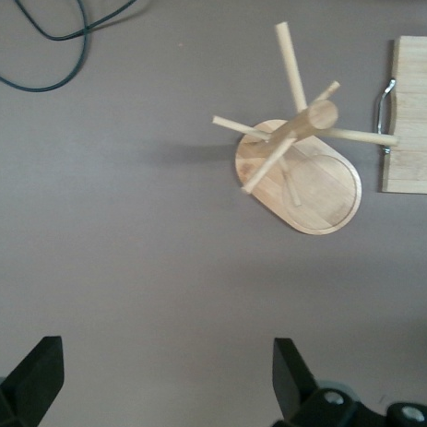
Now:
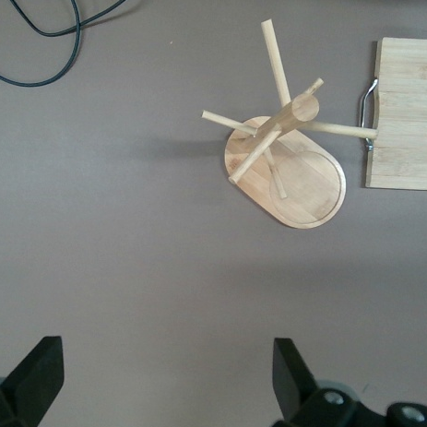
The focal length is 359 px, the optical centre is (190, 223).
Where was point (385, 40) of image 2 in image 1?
[402, 38]
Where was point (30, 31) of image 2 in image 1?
[38, 36]
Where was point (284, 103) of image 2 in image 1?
[299, 109]
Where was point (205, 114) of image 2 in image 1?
[215, 120]
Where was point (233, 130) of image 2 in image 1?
[244, 135]
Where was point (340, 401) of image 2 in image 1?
on the gripper
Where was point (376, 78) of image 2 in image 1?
[394, 79]
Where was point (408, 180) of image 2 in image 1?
[426, 184]
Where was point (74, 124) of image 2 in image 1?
[82, 129]
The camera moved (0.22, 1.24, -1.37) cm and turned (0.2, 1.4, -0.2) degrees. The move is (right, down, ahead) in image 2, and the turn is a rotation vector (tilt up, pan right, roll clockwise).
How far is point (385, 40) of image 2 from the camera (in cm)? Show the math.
Match in image 1: (402, 38)
Lens distortion: small
Corrected for the turn = (402, 38) rotated by (-0.2, -1.4, 0.2) degrees = (391, 43)
Disparity in x = 391 - 385 = 6 px, too small to triangulate
Estimated depth: about 56.6 cm
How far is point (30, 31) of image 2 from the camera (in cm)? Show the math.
Match in image 1: (38, 36)
Lens distortion: small
Corrected for the turn = (38, 36) rotated by (-0.2, -1.4, 0.2) degrees = (28, 35)
Disparity in y = 35 - 31 = 4 px, too small to triangulate
Estimated depth: about 57.5 cm
